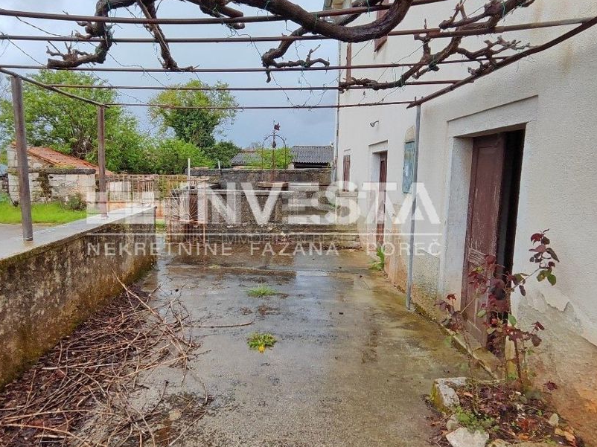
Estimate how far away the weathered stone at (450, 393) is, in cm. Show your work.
Edge pixels: (432, 384), (467, 384)
Real span ≈ 25.6 cm
Apparent span = 467 - 432 = 35 px
Focal length ≈ 360 px
Depth = focal length * real span / apparent span = 360 * 25.6 / 35 = 263.3 cm
